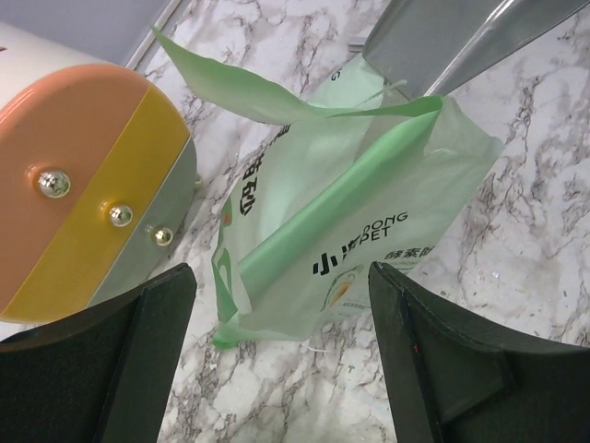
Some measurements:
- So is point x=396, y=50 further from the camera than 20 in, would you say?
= no
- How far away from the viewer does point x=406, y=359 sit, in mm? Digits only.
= 102
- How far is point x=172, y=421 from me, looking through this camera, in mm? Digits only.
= 401
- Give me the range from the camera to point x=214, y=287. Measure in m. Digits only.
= 0.434
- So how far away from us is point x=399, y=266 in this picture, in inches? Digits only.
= 10.0
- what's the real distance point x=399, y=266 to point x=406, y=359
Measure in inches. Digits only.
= 6.2
